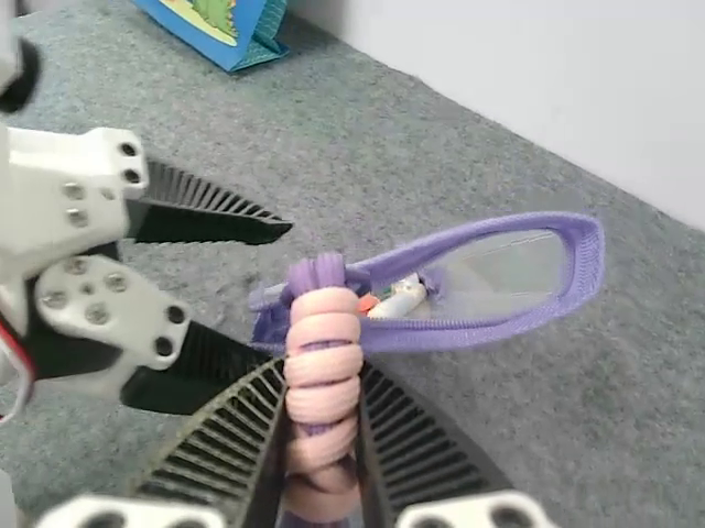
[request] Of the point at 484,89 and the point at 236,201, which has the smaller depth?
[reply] The point at 236,201 is closer to the camera.
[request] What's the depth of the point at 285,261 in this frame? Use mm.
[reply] 381 mm from the camera.
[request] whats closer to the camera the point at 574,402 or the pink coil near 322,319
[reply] The pink coil near 322,319 is nearer.
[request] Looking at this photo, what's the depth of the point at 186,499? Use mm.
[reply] 74 mm or so.
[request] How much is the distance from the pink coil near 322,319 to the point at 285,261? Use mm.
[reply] Somewhere around 283 mm.
